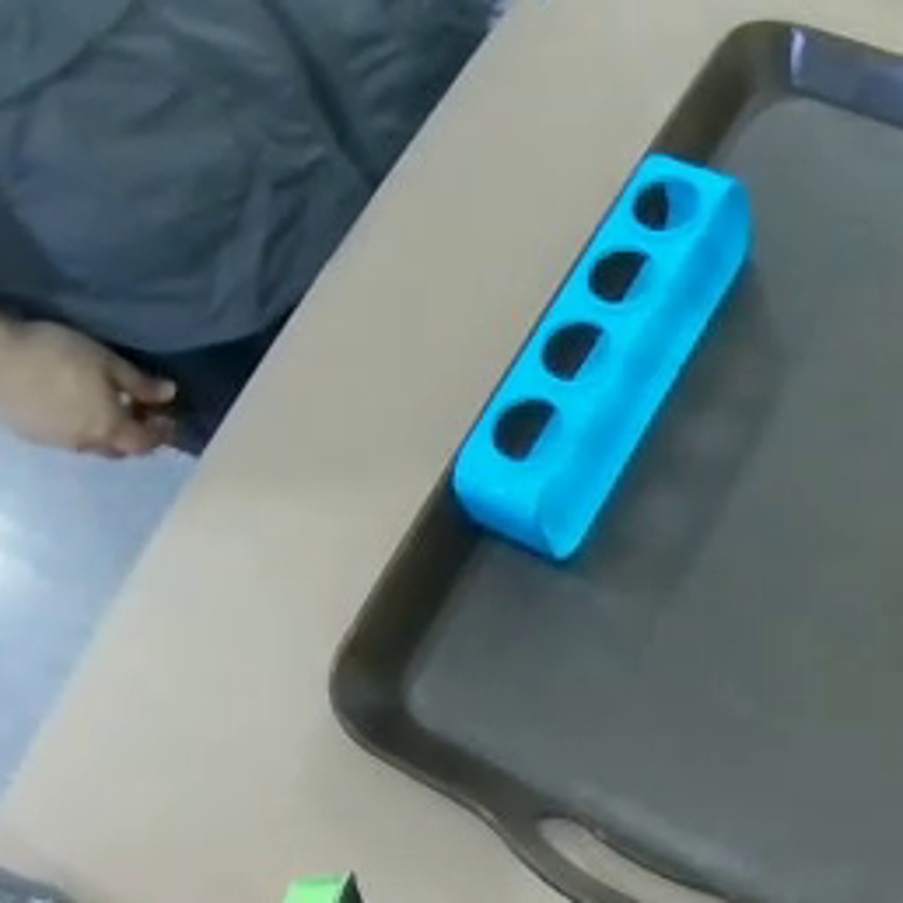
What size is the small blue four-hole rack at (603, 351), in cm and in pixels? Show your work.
True size ≈ 17.4 cm
Edges: (502, 532), (712, 169)
Size in the image = √((712 − 502)² + (532 − 169)²) = 419 px
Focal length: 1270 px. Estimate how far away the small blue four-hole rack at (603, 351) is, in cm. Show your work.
Distance = focal length × true size ÷ size in the image = 1270 × 17.4 ÷ 419 = 52.7 cm
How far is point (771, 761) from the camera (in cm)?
47.9
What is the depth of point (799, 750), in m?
0.48
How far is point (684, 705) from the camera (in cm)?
49.3
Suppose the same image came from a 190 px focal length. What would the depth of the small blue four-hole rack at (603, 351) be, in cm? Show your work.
Distance = focal length × true size ÷ size in the image = 190 × 17.4 ÷ 419 = 7.9 cm
